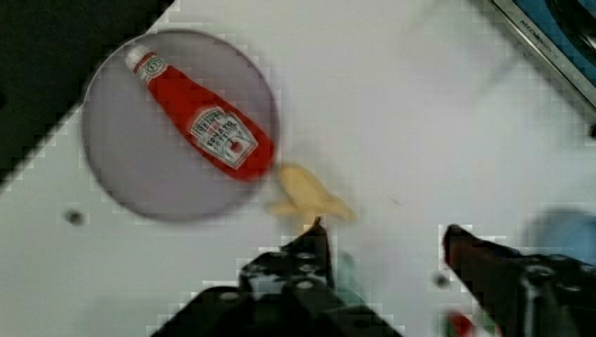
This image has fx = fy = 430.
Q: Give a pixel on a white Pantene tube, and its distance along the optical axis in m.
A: There isn't a white Pantene tube in this view.
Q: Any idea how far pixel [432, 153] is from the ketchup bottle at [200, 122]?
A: Approximately 0.301 m.
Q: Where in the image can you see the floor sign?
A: I can't find the floor sign in this picture.
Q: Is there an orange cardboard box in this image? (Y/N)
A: N.
